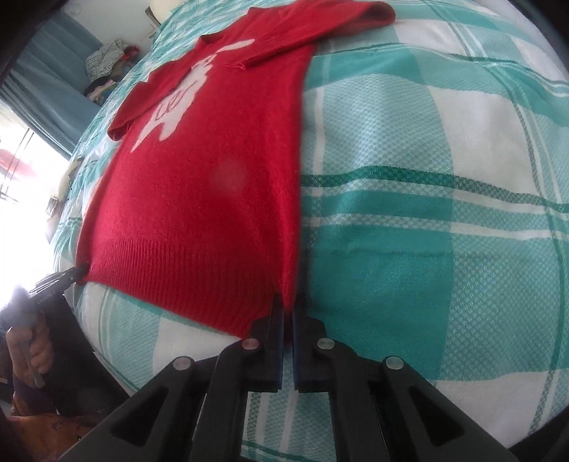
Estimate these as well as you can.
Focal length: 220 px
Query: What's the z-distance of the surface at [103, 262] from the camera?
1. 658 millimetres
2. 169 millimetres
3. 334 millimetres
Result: 2.
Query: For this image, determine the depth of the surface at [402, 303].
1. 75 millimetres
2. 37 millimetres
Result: 1.
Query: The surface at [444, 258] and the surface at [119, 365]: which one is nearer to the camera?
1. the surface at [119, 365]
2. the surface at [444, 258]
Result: 2.
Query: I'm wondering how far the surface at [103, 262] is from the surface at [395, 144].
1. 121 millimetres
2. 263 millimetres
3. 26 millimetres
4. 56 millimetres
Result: 2.
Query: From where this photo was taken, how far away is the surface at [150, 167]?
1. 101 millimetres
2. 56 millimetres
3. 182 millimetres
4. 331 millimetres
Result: 3.
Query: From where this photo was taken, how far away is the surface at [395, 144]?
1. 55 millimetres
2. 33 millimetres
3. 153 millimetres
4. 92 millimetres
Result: 4.
